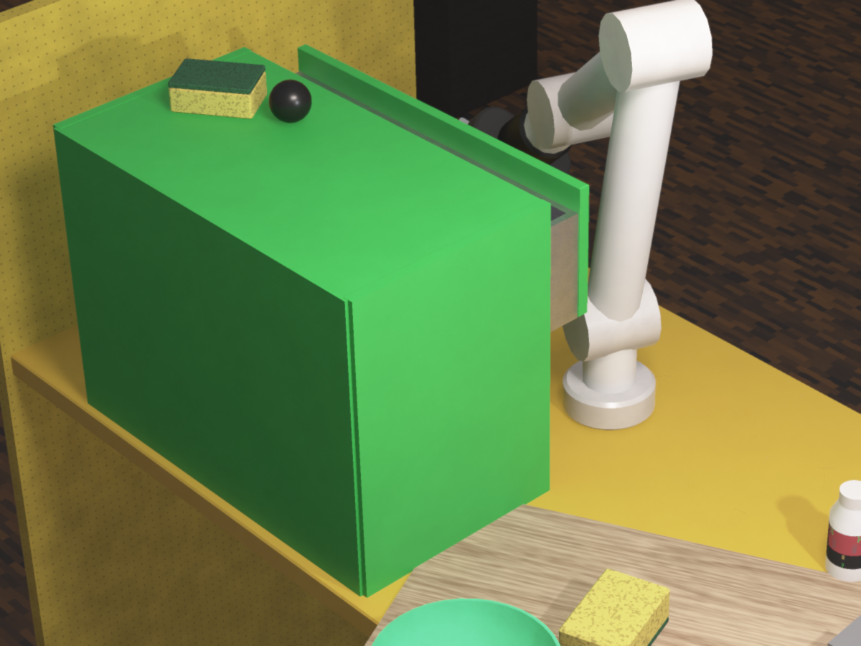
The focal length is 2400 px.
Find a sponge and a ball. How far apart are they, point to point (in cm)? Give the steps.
Sponge: pixel (217, 88), depth ≈ 237.0 cm
Ball: pixel (290, 101), depth ≈ 234.6 cm
Difference across the image ≈ 7.5 cm
Depth difference = 237.0 − 234.6 = 2.4 cm
Straight-line distance = √(difference across the image² + depth difference²) = √(7.5² + 2.4²) = 7.9 cm
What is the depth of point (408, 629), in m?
2.177
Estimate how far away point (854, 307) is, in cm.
417.4
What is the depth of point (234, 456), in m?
2.358
